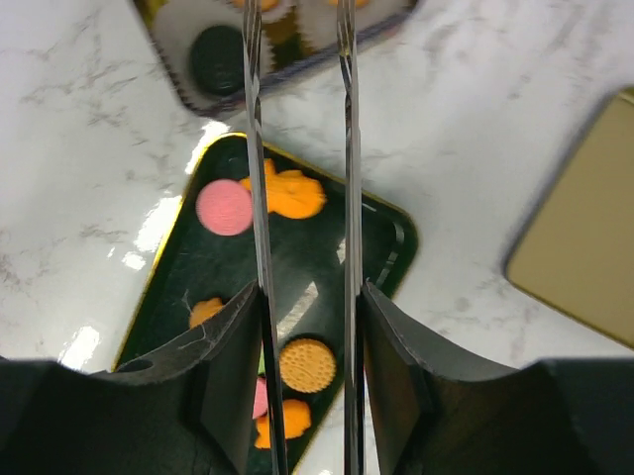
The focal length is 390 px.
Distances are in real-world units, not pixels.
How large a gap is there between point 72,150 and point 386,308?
0.300m

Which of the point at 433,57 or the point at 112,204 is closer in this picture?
the point at 433,57

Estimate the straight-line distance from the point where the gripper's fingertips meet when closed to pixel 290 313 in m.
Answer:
0.188

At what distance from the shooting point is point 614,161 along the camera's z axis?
1.006 ft

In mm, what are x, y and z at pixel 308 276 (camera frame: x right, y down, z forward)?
(-6, 32, 325)

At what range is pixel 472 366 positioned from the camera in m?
0.070

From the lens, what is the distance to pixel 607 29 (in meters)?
0.287

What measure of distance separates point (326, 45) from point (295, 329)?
0.731ft

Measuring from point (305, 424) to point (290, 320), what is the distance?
9.2 centimetres

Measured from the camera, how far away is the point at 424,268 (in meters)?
0.326

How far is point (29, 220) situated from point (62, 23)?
0.513 ft

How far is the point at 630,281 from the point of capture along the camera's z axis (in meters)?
0.329

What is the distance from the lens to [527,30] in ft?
0.941

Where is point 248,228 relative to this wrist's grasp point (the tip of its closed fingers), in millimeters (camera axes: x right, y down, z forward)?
(-53, -29, 166)

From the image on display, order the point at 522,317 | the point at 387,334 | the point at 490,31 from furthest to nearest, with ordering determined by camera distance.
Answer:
the point at 522,317 → the point at 490,31 → the point at 387,334

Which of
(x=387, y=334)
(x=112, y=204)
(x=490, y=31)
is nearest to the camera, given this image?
(x=387, y=334)

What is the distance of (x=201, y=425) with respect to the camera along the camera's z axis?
2.68 inches

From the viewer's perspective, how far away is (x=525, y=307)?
13.14 inches

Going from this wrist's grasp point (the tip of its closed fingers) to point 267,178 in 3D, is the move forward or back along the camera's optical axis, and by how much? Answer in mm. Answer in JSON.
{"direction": "forward", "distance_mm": 145}

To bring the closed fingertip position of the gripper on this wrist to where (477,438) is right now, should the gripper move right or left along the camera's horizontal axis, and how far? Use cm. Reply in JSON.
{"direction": "right", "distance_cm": 2.3}

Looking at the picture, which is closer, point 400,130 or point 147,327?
point 400,130

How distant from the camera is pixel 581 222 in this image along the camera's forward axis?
0.317m

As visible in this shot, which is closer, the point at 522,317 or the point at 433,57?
the point at 433,57

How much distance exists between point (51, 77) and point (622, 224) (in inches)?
18.55

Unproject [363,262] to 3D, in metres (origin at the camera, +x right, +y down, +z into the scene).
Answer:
(0.040, 0.020, 0.323)

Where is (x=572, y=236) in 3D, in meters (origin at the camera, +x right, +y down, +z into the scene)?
(0.214, -0.002, 0.319)

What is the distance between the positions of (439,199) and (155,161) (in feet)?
0.755
